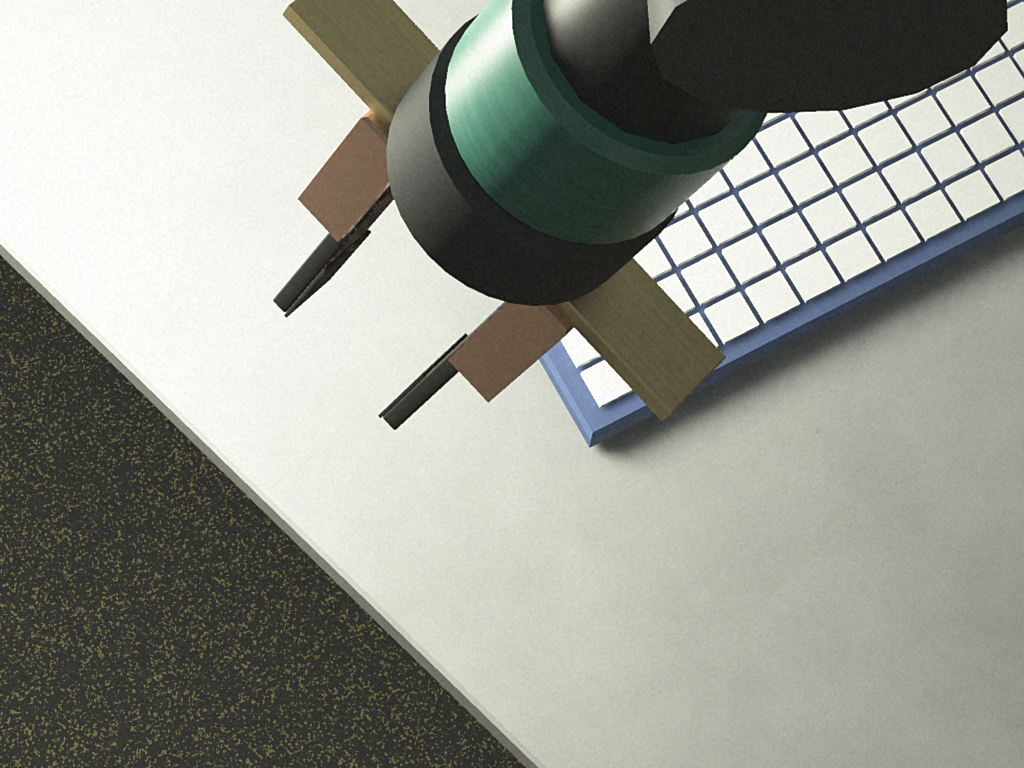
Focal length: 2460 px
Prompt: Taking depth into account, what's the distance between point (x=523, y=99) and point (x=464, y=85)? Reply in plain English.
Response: The Euclidean distance from point (x=523, y=99) to point (x=464, y=85) measures 26 mm.

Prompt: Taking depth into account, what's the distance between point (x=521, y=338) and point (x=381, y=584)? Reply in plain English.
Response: The Euclidean distance from point (x=521, y=338) to point (x=381, y=584) measures 378 mm.

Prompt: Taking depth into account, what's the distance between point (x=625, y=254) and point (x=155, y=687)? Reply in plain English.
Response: The Euclidean distance from point (x=625, y=254) to point (x=155, y=687) measures 1362 mm.

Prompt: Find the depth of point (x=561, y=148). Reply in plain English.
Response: The camera's distance to point (x=561, y=148) comes out to 521 mm.

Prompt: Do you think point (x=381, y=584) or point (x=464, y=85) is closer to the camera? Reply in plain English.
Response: The nearer to the camera, of point (x=381, y=584) and point (x=464, y=85), is point (x=464, y=85).

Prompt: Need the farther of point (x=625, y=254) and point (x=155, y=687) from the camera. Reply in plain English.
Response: Between point (x=625, y=254) and point (x=155, y=687), the one lying at greater depth is point (x=155, y=687).

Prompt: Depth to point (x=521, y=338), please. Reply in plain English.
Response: The distance between the lens and point (x=521, y=338) is 608 mm.

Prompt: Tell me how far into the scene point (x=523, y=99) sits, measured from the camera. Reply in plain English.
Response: The scene depth at point (x=523, y=99) is 520 mm.

